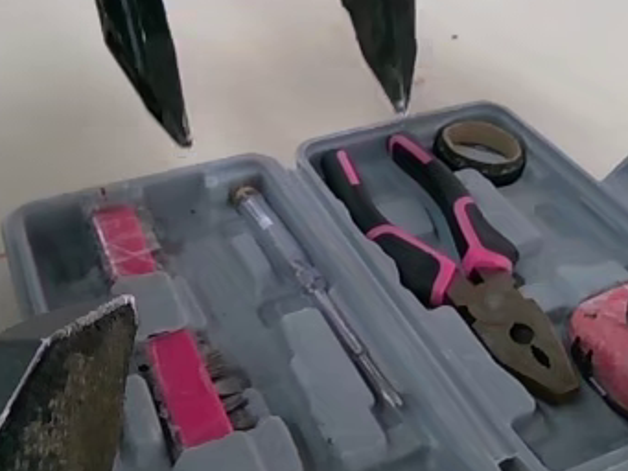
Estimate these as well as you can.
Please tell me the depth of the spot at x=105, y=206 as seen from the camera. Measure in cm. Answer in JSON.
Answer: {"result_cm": 29.4}
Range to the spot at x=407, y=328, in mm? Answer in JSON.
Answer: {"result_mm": 254}
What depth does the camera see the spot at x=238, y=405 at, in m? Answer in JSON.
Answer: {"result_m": 0.229}
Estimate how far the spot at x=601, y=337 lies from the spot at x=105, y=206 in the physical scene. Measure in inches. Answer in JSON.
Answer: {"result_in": 7.8}
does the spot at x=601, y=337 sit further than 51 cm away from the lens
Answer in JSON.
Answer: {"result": false}
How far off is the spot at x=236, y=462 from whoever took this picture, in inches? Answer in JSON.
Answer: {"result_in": 8.2}
